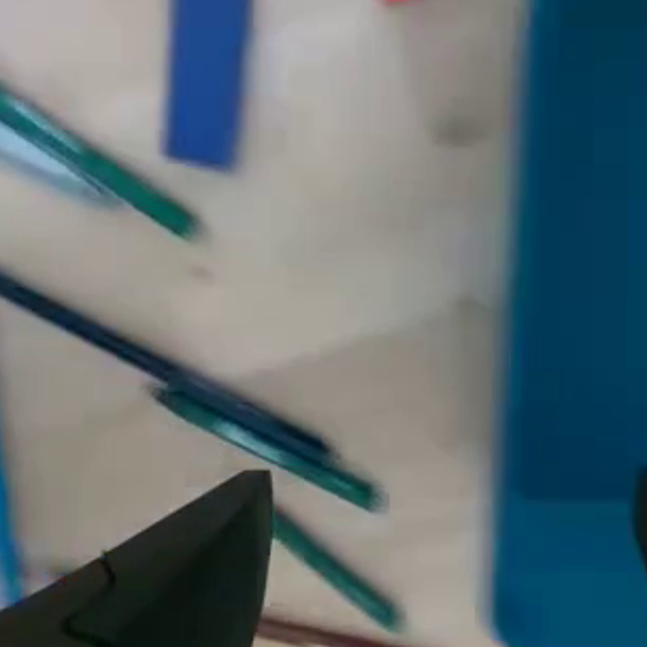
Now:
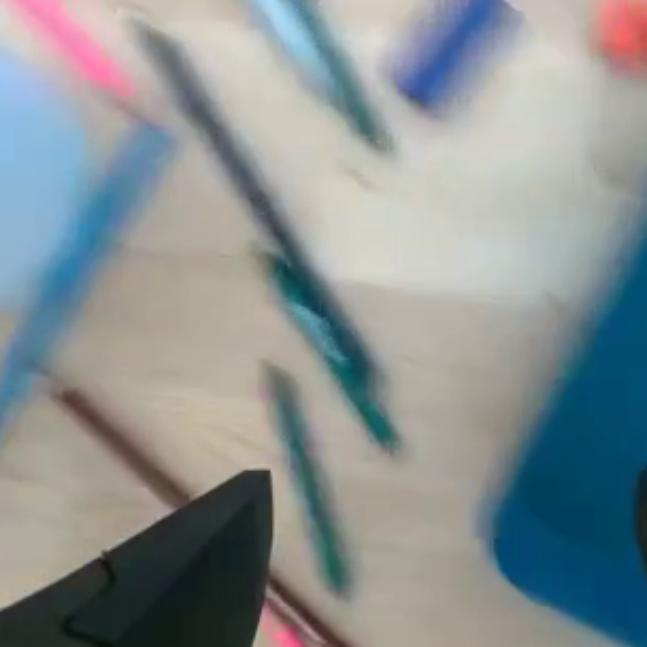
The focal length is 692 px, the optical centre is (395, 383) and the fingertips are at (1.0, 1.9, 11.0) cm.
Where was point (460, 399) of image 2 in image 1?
[417, 429]
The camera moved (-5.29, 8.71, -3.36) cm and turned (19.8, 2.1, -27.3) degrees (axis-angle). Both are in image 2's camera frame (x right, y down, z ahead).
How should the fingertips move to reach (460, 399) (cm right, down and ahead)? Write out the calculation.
Match in image 1: (417, 429)
Lens distortion: small
Without the rotation = (417, 429) rotated by (-19.8, -2.1, 27.3) degrees = (308, 675)
Shift in y = 675 - 399 = 276 px
Pixels from centre = 675 - 383 = 292 px
Depth = (focal length * move down - pixels from centre * move ahead) / shift = (692 * 8.71 - 292 * (-3.36)) / 276 = (6027.32 - (-981.12)) / 276 = 7008.44 / 276 = 25.4 cm
Right of the camera = (x - centre x) * depth / focal length = (460 - 395) * 25.4 / 692 = 2.4 cm
Down from the camera = (y - centre y) * depth / focal length = (399 - 383) * 25.4 / 692 = 0.6 cm
From the fingertips = (right, down, depth) - fingertips = (2.4, 0.6, 25.4) - (1.0, 1.9, 11.0) = (1.4, -1.3, 14.4) cm
Would closing now pinch that exact spot? no
